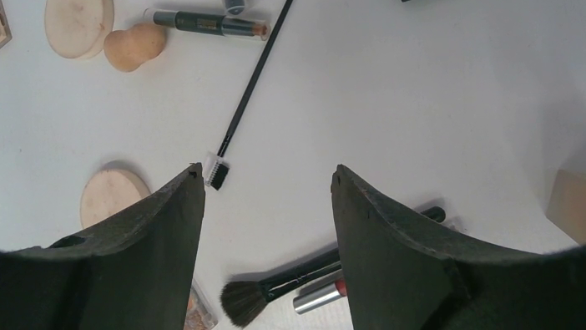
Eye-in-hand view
**Question:** left or right: gripper position relative to the thin black spoolie brush located at (215, 165) in the image?
**Answer:** right

**Question:** Hey, if I nudge the gripper 5.6 cm forward, are the fingertips going to end up past the thin black spoolie brush located at (215, 165)?
**Answer:** no

